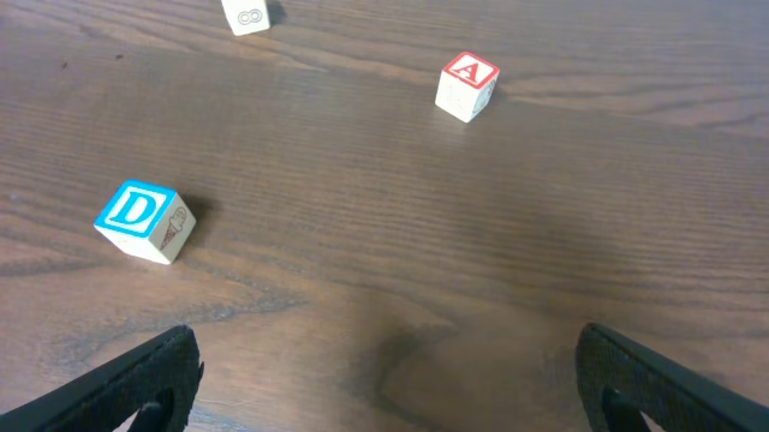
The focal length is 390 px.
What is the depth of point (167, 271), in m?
0.210
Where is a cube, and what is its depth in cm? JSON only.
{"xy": [145, 221], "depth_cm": 19.1}
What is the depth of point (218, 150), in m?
0.254
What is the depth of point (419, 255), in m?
0.223
